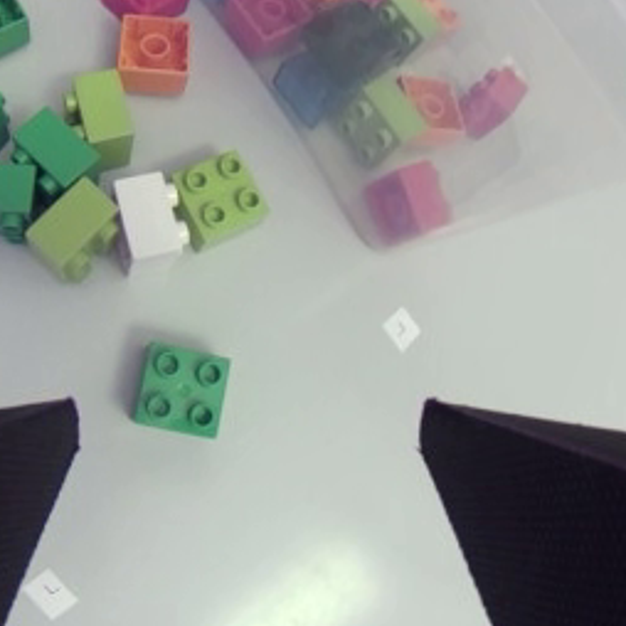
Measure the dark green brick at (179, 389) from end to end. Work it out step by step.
Physical size ≈ 3.1 cm
Edges: (140, 381), (222, 398)
Size in the image = √((222 − 140)² + (398 − 381)²) = 84 px
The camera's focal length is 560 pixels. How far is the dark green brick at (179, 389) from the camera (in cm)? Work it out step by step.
Distance from the camera = focal length × physical size / size in the image = 560 × 3.1 / 84 = 20.7 cm
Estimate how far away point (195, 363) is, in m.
0.208
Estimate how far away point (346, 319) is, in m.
0.251
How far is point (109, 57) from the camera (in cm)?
24.9
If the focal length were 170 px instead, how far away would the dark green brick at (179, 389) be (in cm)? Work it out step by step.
Distance from the camera = focal length × physical size / size in the image = 170 × 3.1 / 84 = 6.3 cm
